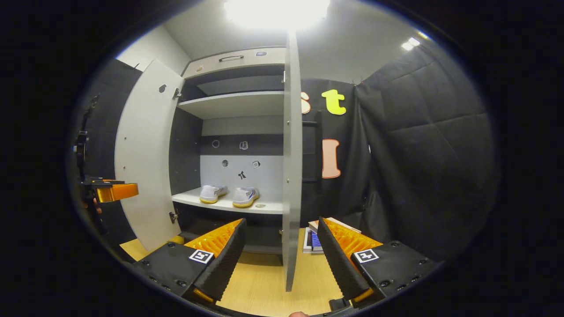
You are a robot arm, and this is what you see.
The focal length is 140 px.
Seen from the camera, of the spot at pixel 312,80 and the spot at pixel 189,227 the further one is the spot at pixel 312,80.
Taking depth into account, the spot at pixel 215,175 and the spot at pixel 333,143 are 32.7 inches apart.
Seen from the camera, the spot at pixel 253,96 lies at a depth of 18.4 inches.
The vector from the spot at pixel 189,227 to the spot at pixel 372,134 has a length of 50.8 inches.
Measured from the camera, the spot at pixel 215,175 is 27.5 inches away.
The real-world distance between the spot at pixel 261,145 and the spot at pixel 253,96 is approximately 11.6 inches.
The spot at pixel 372,134 sits 33.9 inches from the camera.
Given the spot at pixel 261,145 and the spot at pixel 333,143, the farther one from the lens is the spot at pixel 333,143.
